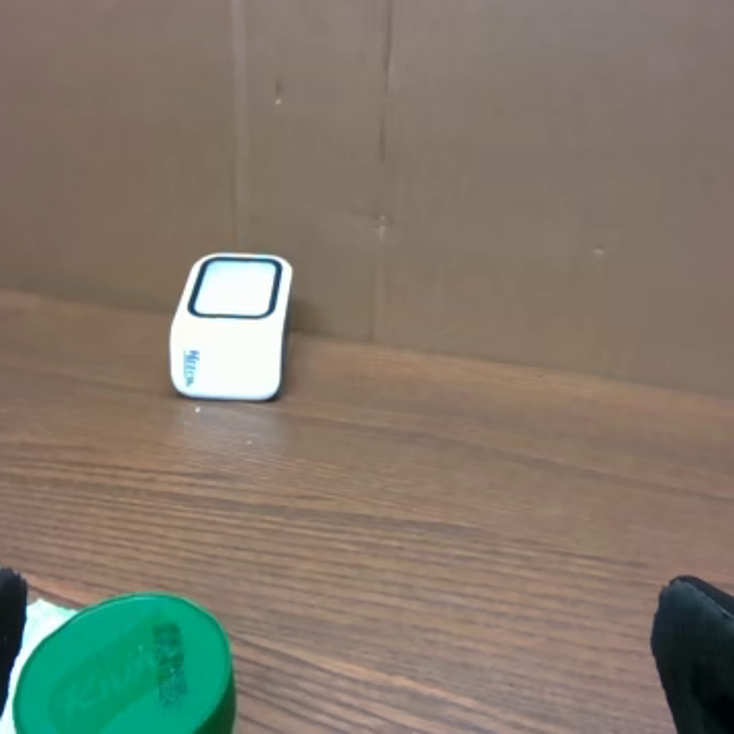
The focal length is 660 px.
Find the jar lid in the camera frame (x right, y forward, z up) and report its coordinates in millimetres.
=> (-69, 208, -96)
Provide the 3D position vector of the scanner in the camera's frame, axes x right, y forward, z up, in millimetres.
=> (-85, 524, 31)
